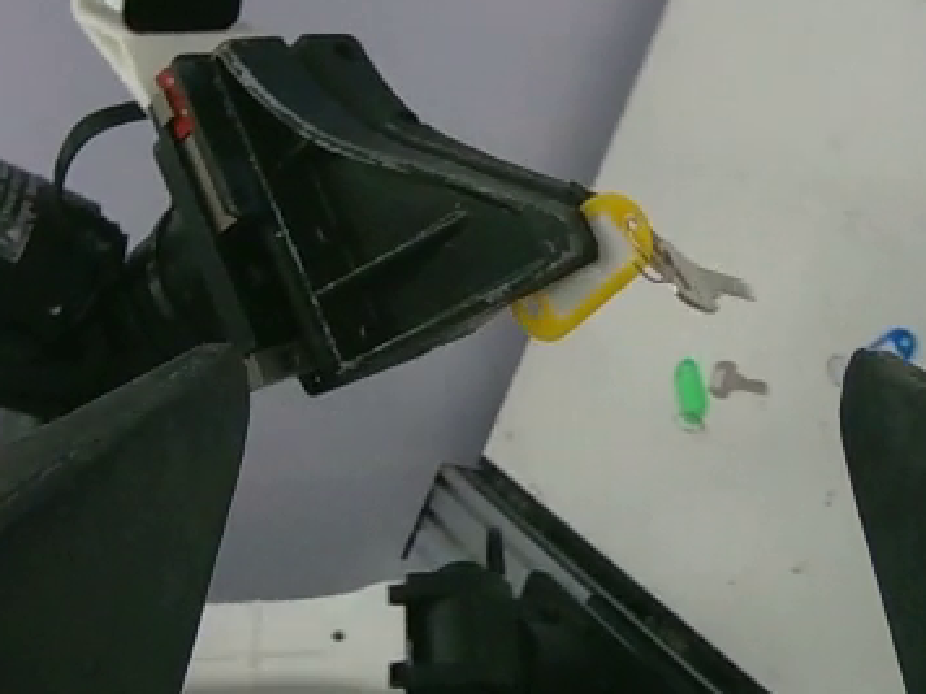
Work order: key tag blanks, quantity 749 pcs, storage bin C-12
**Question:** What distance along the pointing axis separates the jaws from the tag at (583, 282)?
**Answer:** about 0.075 meters

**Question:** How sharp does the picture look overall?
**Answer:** Somewhat soft and grainy

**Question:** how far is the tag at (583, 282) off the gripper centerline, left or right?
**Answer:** right 0.008 meters

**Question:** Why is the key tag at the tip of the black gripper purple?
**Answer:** The tag at the gripper's tip isn't purple; it is yellow with a white center.

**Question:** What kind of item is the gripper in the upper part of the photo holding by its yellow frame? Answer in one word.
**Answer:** Tag

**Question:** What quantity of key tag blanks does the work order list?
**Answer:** The work order lists 749 pcs of key tag blanks.

